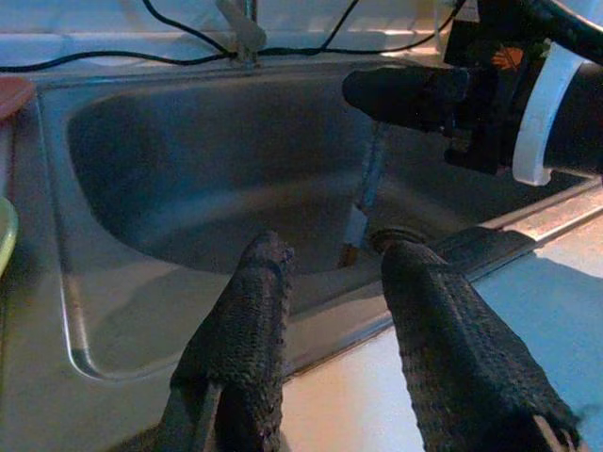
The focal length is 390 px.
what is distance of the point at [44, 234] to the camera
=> Estimated at 18.0 cm.
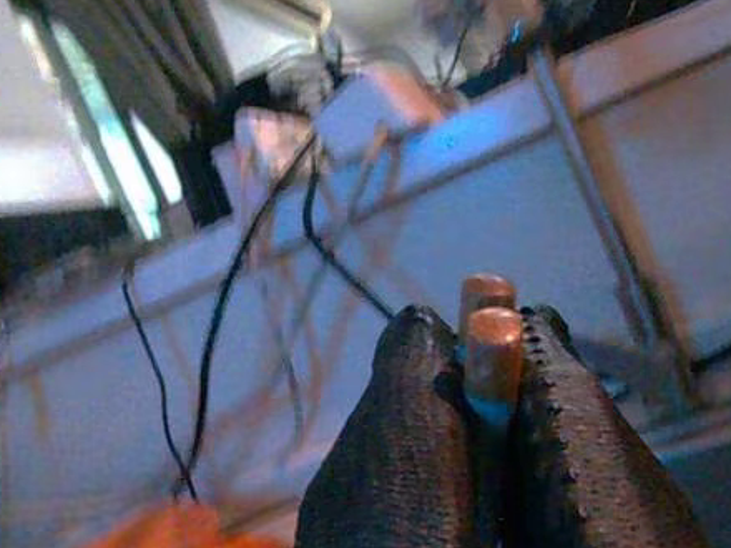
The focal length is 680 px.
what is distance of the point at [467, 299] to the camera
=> Estimated at 8.7 cm.
